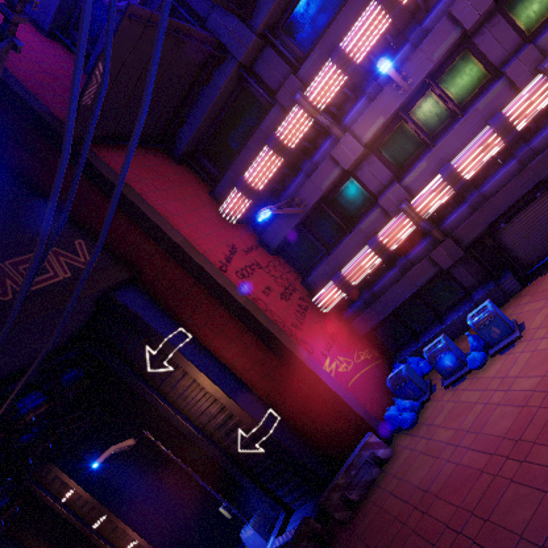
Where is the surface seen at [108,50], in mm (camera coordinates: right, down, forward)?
(-855, -1174, 2551)

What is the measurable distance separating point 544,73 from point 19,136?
1475 centimetres

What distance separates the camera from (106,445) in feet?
55.6

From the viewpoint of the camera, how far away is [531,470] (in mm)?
6796

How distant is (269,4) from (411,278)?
9.54 metres

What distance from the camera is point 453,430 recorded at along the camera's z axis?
9.92 meters

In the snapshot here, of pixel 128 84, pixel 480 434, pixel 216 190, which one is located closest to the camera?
pixel 480 434

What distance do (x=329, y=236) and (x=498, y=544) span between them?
11.4m

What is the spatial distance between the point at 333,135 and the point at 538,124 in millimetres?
6165

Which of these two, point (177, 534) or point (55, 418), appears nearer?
point (55, 418)

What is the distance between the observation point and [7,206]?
13112 mm

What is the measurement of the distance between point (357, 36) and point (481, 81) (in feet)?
12.9

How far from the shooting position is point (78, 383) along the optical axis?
1457 centimetres

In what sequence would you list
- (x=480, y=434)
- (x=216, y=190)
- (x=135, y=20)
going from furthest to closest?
(x=216, y=190)
(x=135, y=20)
(x=480, y=434)

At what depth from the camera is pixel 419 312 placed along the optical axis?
1536cm

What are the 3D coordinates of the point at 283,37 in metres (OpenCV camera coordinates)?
(0.45, -7.40, 14.34)

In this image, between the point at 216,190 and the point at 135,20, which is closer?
the point at 135,20

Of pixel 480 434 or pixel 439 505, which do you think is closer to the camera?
pixel 439 505

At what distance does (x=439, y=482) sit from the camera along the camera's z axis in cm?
874

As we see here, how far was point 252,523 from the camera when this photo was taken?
13.6m

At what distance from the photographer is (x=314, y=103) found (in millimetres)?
13486

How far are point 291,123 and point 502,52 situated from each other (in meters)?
6.42

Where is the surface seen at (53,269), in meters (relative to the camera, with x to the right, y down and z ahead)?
(-5.72, -0.03, 12.17)
